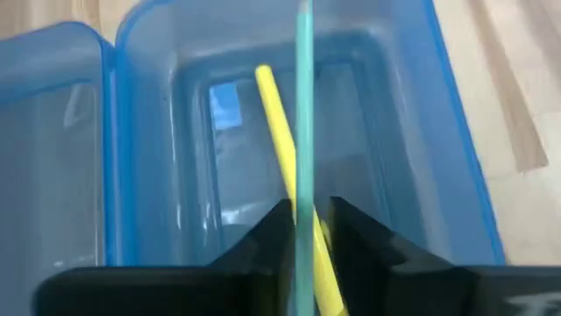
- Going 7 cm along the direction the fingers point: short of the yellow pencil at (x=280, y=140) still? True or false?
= false
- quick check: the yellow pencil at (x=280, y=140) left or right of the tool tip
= left
